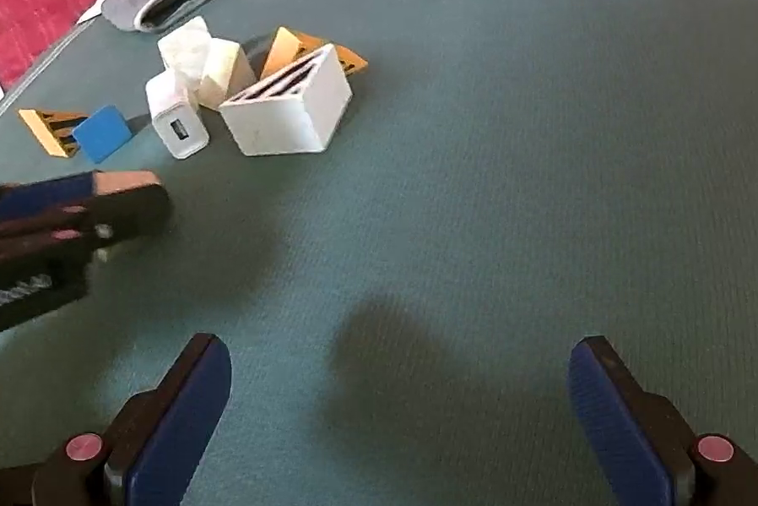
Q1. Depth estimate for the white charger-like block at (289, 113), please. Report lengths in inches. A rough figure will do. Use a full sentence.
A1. The z-distance from the camera to the white charger-like block at (289, 113) is 8 inches.

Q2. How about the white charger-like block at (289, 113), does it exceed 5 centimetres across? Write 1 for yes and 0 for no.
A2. 0

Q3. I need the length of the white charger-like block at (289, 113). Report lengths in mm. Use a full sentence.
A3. Lengthwise, the white charger-like block at (289, 113) comes in at around 57 millimetres.

